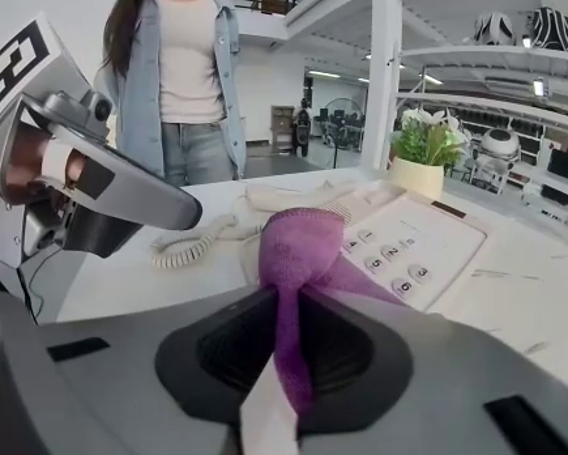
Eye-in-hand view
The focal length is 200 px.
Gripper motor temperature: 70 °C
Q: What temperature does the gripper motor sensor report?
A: The gripper motor temperature is 70 °C.
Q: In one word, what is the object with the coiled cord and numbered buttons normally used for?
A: Calling
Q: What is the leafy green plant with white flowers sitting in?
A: A cream-coloured pot
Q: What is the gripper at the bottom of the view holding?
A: A purple cloth
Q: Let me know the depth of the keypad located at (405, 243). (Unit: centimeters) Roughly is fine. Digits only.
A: 16
